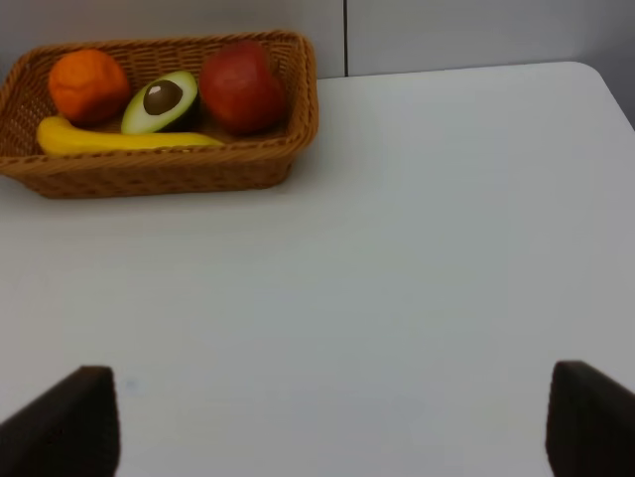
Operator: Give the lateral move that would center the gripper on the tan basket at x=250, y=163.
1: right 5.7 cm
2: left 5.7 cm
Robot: 2
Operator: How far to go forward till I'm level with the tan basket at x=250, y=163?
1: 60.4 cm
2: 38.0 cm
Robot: 2
